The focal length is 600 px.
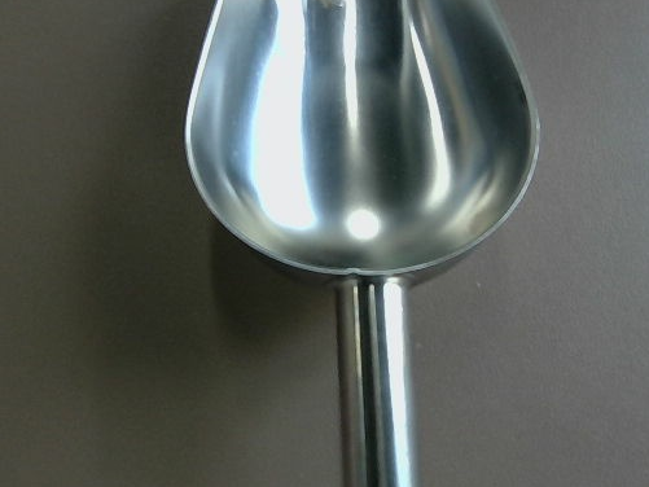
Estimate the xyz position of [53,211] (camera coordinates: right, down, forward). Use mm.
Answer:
(-92, -11, 206)

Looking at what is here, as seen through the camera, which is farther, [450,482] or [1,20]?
[1,20]

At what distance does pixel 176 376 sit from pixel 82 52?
0.399 ft

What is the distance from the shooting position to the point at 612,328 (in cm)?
19.3

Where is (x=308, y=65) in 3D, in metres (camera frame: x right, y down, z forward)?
(-0.005, -0.056, 0.185)

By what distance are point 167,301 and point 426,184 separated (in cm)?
9.3

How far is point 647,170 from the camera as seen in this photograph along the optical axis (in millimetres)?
203

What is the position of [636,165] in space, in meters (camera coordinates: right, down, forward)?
(0.107, -0.027, 0.203)

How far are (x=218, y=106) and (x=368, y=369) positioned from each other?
0.278ft

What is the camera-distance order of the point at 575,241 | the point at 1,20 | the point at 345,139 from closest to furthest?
the point at 345,139 → the point at 575,241 → the point at 1,20

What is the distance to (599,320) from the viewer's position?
193 millimetres

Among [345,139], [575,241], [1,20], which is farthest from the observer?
[1,20]

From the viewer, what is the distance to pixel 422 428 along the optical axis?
0.188 meters

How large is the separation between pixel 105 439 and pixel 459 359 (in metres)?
0.114

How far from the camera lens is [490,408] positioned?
7.44 inches

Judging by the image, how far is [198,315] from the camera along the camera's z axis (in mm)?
197

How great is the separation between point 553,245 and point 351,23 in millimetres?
99

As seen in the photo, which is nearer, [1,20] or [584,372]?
[584,372]

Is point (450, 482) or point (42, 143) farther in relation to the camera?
point (42, 143)

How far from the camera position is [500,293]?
7.71 inches

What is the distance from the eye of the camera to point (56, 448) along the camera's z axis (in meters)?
0.190

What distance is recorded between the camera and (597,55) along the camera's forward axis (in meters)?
0.211

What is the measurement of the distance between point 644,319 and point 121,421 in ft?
0.558
